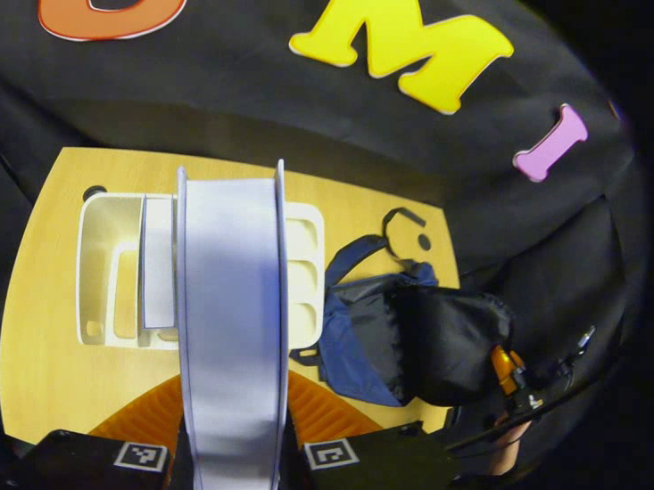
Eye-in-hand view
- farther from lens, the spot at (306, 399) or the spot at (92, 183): the spot at (92, 183)
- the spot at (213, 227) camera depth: 10 centimeters
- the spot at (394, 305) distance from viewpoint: 59 centimeters
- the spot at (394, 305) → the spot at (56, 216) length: 73 centimeters
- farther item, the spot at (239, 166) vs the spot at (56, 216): the spot at (239, 166)
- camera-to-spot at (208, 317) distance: 9 centimeters
